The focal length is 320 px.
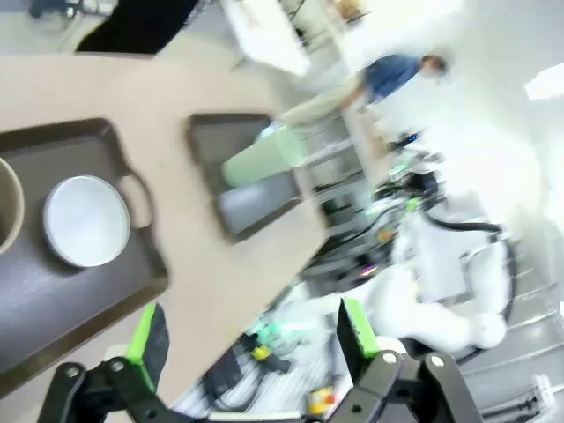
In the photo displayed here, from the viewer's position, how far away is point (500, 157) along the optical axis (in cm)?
352.3

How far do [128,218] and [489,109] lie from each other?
4455 mm

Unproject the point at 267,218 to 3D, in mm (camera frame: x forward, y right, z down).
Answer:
(784, -20, 0)

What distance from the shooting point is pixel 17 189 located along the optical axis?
0.189 meters

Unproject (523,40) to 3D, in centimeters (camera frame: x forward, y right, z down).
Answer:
(215.0, 252.2, -181.0)

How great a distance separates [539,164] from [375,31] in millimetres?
2624

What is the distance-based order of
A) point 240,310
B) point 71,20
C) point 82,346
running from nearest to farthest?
point 82,346, point 240,310, point 71,20

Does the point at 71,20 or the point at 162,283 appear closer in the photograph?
the point at 162,283

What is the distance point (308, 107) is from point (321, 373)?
87.88 inches

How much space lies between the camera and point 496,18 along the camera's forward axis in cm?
243.4

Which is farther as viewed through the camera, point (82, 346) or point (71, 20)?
point (71, 20)

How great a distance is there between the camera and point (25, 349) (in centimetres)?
26.7

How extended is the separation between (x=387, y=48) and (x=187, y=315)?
4.135 metres

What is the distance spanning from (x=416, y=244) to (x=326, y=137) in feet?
5.181

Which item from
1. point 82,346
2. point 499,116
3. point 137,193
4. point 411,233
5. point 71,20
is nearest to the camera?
point 82,346

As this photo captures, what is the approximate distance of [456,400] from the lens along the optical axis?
69mm

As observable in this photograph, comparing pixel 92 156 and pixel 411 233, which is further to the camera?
pixel 411 233

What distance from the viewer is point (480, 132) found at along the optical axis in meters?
3.599

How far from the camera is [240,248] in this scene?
678mm

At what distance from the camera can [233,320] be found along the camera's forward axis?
1.967 ft

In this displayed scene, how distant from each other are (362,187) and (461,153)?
246.1 centimetres

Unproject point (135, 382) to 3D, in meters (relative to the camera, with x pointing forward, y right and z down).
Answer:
(0.080, -0.042, 0.049)

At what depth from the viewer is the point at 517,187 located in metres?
3.465
